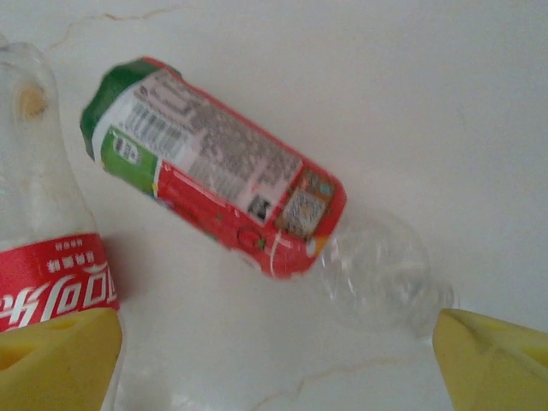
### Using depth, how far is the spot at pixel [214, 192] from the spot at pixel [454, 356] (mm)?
102 millimetres.

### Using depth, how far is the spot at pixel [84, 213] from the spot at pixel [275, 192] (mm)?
111 millimetres.

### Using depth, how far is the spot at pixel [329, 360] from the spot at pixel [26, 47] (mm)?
272 millimetres.

